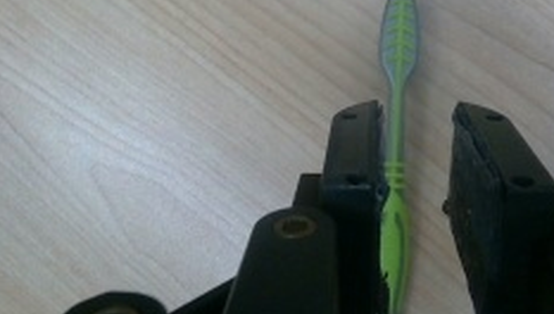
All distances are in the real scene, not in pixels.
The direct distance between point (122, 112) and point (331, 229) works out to 0.134 metres.
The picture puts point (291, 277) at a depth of 0.066 metres.
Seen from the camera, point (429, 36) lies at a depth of 0.172 metres.
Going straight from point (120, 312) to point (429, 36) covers 0.141 metres.
